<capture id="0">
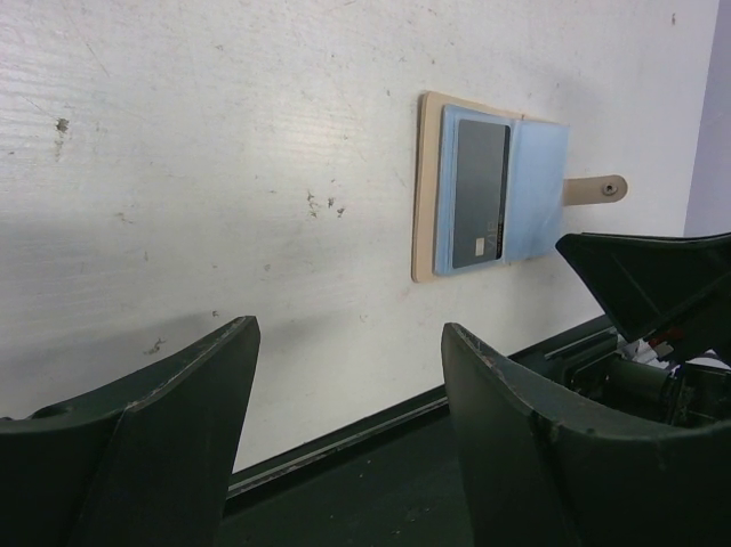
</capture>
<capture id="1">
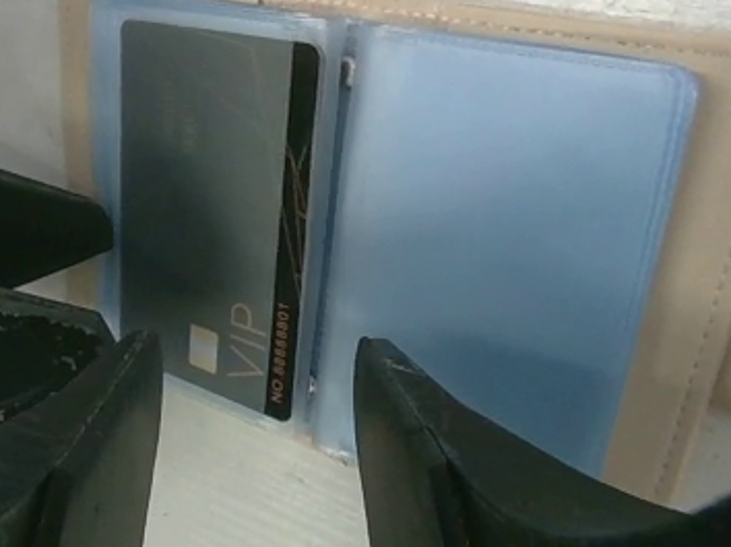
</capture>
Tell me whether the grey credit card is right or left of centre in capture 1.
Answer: Left.
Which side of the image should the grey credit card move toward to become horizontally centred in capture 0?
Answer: Left.
